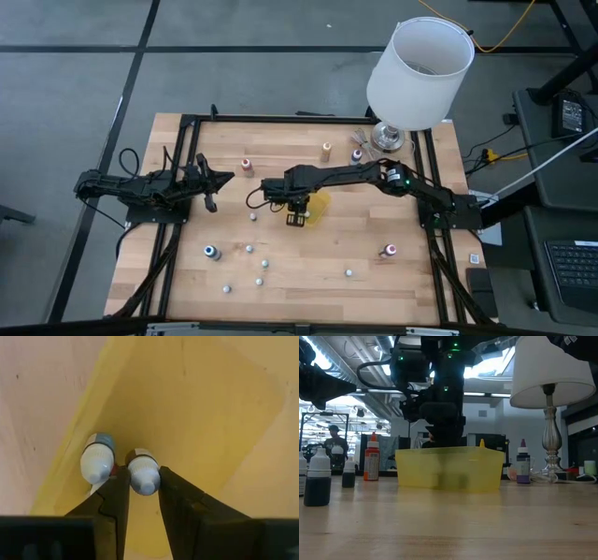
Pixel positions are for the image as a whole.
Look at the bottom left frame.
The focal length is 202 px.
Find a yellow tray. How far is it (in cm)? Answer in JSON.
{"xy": [217, 417], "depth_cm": 13.3}
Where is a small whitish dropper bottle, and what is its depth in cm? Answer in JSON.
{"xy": [142, 471], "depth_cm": 9.9}
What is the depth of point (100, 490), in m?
0.077
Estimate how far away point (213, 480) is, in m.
0.149
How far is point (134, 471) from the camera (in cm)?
10.1
